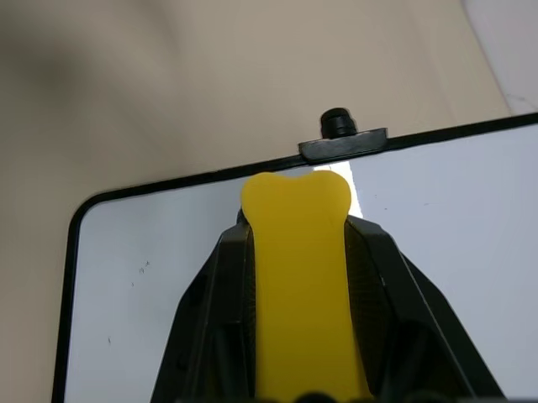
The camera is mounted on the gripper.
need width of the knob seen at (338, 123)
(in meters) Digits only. 0.011
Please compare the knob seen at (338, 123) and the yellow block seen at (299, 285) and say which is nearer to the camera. yellow block
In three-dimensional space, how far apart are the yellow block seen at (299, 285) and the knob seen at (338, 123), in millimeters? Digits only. 57
